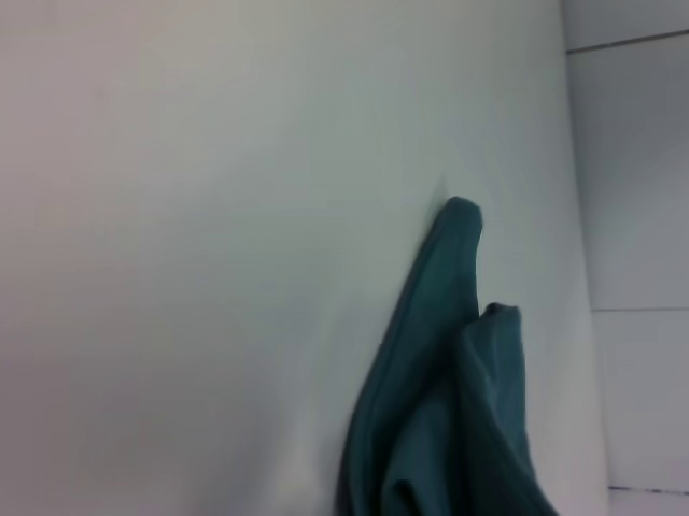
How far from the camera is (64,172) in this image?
102 mm

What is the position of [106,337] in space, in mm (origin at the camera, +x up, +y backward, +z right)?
(-12, -108, -38)

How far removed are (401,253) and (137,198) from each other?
5.58 inches

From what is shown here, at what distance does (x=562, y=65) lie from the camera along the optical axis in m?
0.81

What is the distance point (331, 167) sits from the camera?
19.3cm

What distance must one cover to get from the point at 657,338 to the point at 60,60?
1031 mm

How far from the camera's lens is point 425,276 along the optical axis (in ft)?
0.83

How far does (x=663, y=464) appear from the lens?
1091mm

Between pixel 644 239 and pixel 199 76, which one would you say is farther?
pixel 644 239

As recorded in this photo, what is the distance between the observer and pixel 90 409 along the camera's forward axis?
10.5cm

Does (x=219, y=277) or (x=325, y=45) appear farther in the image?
(x=325, y=45)

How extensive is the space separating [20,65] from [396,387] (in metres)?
0.16

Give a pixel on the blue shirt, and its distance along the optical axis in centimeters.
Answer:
(431, 407), 21.8 centimeters

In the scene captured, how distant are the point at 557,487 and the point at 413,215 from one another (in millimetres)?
407

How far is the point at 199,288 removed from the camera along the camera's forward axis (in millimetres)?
132

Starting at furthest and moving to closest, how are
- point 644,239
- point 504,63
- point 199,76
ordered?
point 644,239, point 504,63, point 199,76

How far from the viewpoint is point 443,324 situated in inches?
10.11

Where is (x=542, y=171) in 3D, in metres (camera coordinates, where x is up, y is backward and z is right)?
(0.084, -0.603, 0.187)
